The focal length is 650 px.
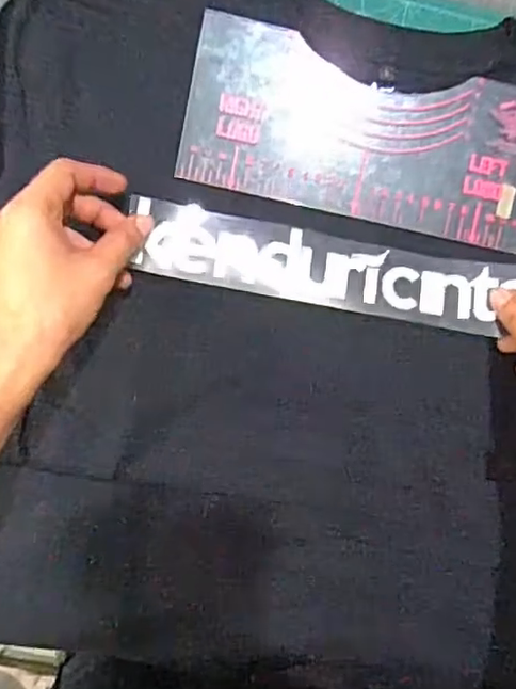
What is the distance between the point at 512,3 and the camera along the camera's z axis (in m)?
0.472

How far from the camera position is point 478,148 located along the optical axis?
469 millimetres

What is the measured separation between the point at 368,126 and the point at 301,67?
2.46 inches

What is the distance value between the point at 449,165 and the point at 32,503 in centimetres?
38.9

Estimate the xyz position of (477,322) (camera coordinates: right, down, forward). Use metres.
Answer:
(0.161, -0.016, 0.472)

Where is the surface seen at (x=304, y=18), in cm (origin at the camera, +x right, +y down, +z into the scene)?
(3.3, -22.9, 46.5)

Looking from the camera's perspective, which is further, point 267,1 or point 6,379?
point 267,1

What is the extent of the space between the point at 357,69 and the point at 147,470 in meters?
0.329

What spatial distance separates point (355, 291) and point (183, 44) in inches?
8.18

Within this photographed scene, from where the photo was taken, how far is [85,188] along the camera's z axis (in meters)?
0.429

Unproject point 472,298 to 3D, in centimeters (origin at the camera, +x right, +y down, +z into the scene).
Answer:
(15.8, -3.4, 47.4)

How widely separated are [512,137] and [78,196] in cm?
30.7

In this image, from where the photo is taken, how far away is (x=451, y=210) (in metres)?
0.473

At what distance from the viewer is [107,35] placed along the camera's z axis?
45.6cm

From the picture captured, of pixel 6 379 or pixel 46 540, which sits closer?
pixel 6 379

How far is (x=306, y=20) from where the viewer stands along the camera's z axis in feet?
1.529

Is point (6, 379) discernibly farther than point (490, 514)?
No

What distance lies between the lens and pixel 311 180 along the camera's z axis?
46.8cm

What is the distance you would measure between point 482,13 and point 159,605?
48.7cm

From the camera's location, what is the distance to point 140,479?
49.0 centimetres

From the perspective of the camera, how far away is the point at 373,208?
471mm
